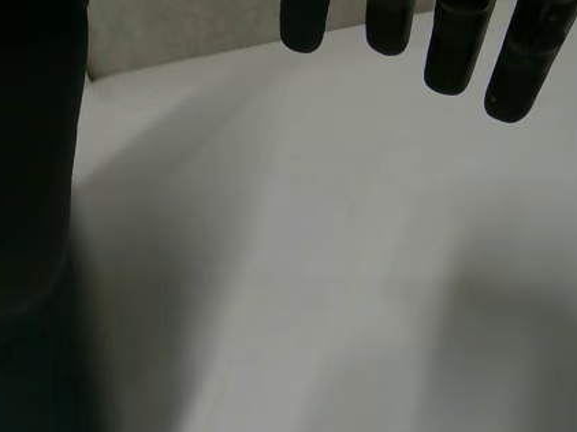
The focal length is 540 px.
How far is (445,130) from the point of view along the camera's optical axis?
14.94 inches

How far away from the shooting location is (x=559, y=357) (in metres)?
0.198

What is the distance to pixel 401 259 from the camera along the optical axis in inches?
10.73

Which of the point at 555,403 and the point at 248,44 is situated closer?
the point at 555,403

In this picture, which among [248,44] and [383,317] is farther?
[248,44]

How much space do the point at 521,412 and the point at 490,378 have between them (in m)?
0.018

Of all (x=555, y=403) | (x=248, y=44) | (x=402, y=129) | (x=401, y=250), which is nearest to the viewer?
(x=555, y=403)

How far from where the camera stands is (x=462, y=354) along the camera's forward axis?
213mm

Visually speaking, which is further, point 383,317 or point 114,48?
point 114,48

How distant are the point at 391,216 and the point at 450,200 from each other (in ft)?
0.111

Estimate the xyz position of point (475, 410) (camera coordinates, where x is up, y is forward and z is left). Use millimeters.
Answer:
(-70, 192, -67)

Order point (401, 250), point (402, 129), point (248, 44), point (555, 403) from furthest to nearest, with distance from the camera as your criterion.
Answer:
point (248, 44) → point (402, 129) → point (401, 250) → point (555, 403)

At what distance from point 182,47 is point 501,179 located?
2.282 feet

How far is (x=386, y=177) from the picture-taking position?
348 millimetres

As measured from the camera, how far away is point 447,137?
0.370m

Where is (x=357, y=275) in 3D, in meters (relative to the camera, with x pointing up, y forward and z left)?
(-0.030, 0.273, -0.035)

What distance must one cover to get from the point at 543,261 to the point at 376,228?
0.089 meters

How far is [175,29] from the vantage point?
87.0cm

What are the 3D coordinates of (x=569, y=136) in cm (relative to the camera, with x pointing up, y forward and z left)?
(4.8, 32.4, -16.9)

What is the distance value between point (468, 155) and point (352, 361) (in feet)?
0.569

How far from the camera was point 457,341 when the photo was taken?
22.0 cm

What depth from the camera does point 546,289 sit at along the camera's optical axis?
228mm

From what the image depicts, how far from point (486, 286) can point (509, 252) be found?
1.03 inches
